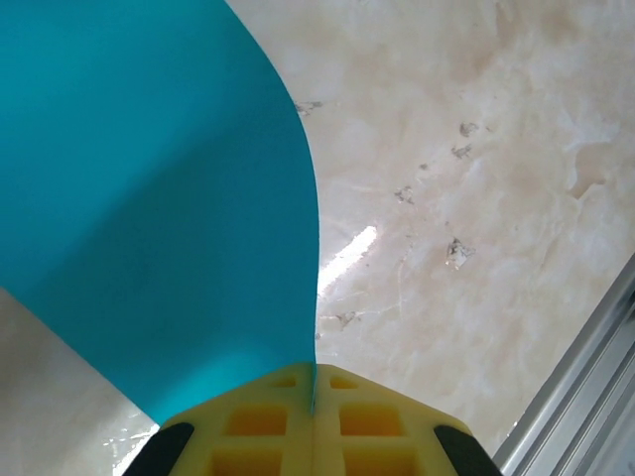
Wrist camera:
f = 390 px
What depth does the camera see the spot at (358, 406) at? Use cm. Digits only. 7.0
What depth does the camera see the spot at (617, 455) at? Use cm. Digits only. 25.4
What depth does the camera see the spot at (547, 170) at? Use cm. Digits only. 20.3
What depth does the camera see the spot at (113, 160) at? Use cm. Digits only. 10.9
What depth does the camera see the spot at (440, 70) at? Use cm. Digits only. 16.6
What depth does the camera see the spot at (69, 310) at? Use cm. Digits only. 10.9
